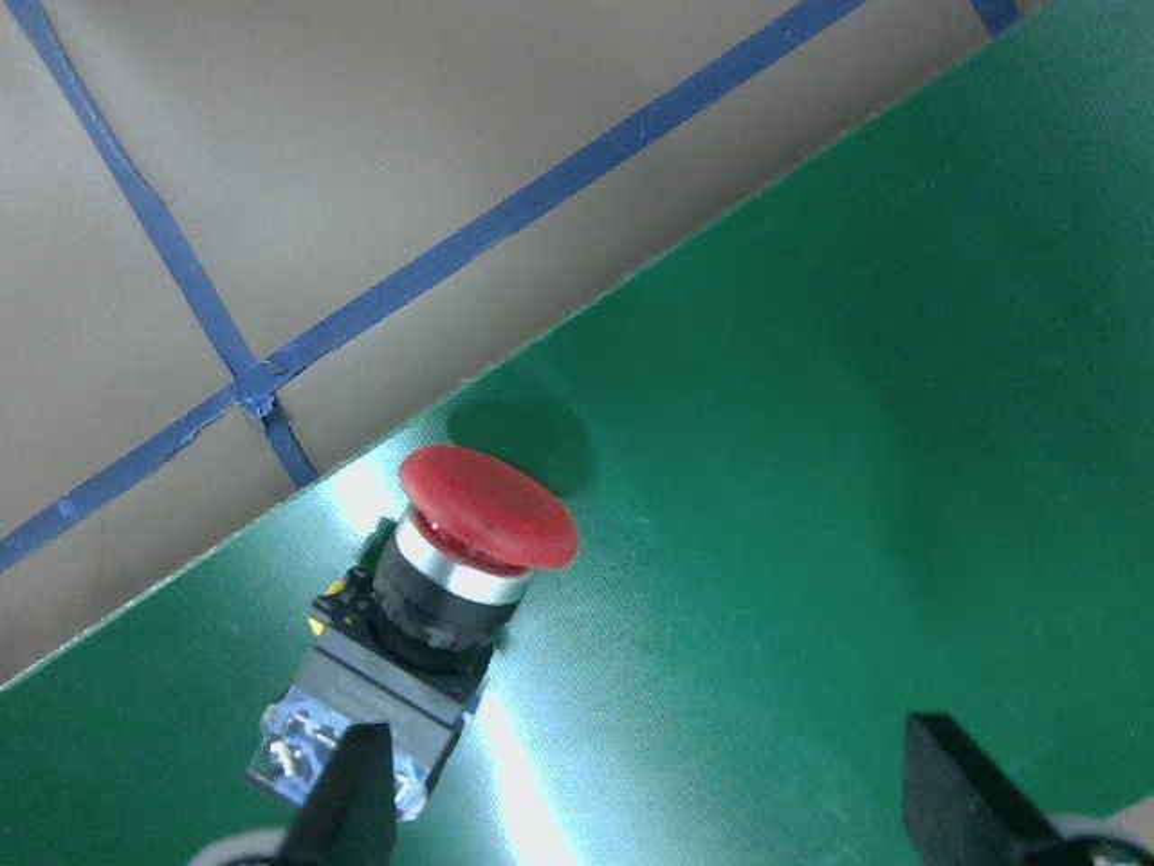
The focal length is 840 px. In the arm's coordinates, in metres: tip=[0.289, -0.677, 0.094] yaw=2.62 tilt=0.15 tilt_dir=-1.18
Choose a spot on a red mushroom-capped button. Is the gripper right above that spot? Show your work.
Red mushroom-capped button: at (475, 500)
Spot straight below the gripper: (650, 690)
Error right in the picture ≈ -0.032 m
Error up in the picture ≈ 0.046 m
Picture right, in the arm's axes = (cos(yaw), sin(yaw)) = (cos(2.62), sin(2.62)) = (-0.867, 0.498)
Picture up, in the arm's axes = (-sin(yaw), cos(yaw)) = (-0.498, -0.867)
Move = error right · picture right + error up · picture up = -0.032 · (-0.867, 0.498) + 0.046 · (-0.498, -0.867) = (0.005, -0.056) m
New position = tip + move = (0.289, -0.677) + (0.005, -0.056) = (0.294, -0.733) m
Length of the move = √(0.005² + (-0.056)²) = 0.056 m
Lined up (within 0.02 m)? 0.056 ≥ 0.02, so no
